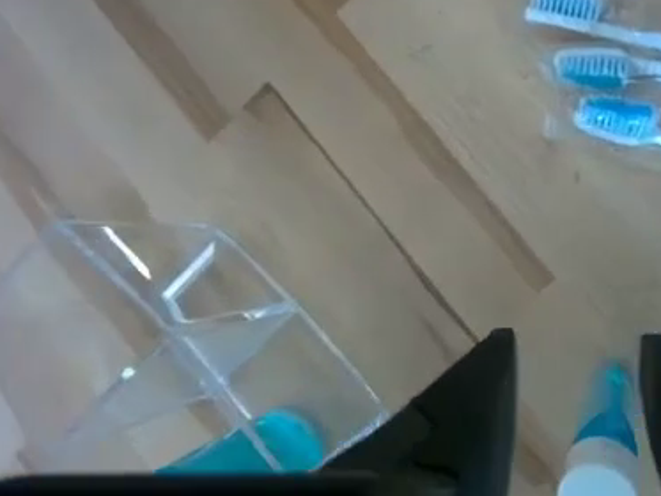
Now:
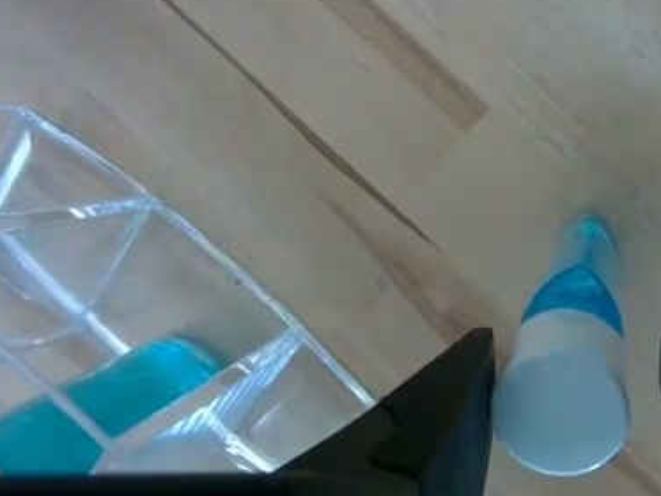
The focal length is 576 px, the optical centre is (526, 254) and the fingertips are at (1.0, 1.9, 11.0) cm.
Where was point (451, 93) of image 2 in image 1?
[529, 263]
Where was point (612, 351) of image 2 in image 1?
[631, 467]
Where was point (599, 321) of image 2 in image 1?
[624, 448]
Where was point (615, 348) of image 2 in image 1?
[633, 464]
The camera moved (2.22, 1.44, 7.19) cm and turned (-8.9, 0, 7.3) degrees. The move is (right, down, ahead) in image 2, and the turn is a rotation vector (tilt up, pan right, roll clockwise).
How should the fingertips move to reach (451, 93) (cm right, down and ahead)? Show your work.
Same point in image 1: (529, 263)
Lens distortion: small
With the camera's turn undone = (529, 263) rotated by (8.9, 0, -7.3) degrees = (524, 173)
Disparity in y = 173 - 93 = 80 px
Pixels from centre = 173 - 254 = -81 px
Depth = (focal length * move down - pixels from centre * move ahead) / disparity = (576 * 1.44 - (-81) * 7.19) / 80 = (829.44 - (-582.39)) / 80 = 1411.83 / 80 = 17.6 cm
Right of the camera = (x - centre x) * depth / focal length = (451 - 526) * 17.6 / 576 = -2.3 cm
Down from the camera = (y - centre y) * depth / focal length = (93 - 254) * 17.6 / 576 = -4.9 cm
From the fingertips = (right, down, depth) - fingertips = (-2.3, -4.9, 17.6) - (1.0, 1.9, 11.0) = (-3.3, -6.8, 6.6) cm
Between the fingers? no
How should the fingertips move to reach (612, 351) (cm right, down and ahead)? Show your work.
Same point in image 1: (631, 467)
Lens distortion: small, but the parallax is too slight for a reliable depth
Depth by eye ~ 9.4 cm
Right of the camera = (x - centre x) * depth / focal length = (612 - 526) * 9.4 / 576 = 1.4 cm
Down from the camera = (y - centre y) * depth / focal length = (351 - 254) * 9.4 / 576 = 1.6 cm
From the fingertips = (right, down, depth) - fingertips = (1.4, 1.6, 9.4) - (1.0, 1.9, 11.0) = (0.4, -0.3, -1.6) cm
Between the fingers? yes
